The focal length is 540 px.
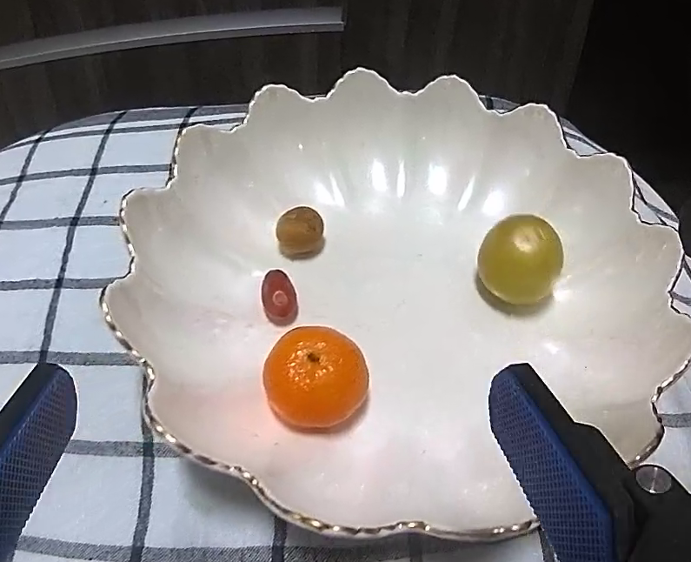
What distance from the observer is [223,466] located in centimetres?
17.5

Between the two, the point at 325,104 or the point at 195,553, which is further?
the point at 325,104

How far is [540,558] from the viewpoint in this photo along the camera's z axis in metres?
0.208

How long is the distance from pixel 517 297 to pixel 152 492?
8.22 inches

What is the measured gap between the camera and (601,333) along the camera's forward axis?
26.1 centimetres

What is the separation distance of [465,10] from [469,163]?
20.57 inches

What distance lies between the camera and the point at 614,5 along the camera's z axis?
650 mm

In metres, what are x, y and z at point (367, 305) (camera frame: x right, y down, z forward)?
(0.012, 0.014, 0.291)

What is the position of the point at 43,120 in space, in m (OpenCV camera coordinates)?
(-0.474, -0.247, 0.719)

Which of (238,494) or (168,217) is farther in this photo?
(168,217)

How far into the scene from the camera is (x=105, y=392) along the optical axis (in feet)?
0.819

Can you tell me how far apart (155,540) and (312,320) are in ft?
0.451

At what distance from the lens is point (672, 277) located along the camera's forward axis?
23.6 cm

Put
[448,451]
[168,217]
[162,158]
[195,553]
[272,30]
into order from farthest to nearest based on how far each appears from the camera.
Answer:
1. [272,30]
2. [162,158]
3. [168,217]
4. [448,451]
5. [195,553]

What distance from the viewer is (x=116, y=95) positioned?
71.9 centimetres

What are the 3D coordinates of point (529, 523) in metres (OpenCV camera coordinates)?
(0.060, 0.078, 0.152)

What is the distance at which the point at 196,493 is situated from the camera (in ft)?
0.731

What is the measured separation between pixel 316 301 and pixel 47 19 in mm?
628

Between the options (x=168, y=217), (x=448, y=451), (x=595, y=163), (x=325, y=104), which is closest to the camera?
(x=448, y=451)

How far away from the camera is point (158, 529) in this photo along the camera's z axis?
209mm

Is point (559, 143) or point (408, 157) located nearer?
point (559, 143)

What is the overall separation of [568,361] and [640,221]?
87mm

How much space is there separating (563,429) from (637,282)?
0.671ft
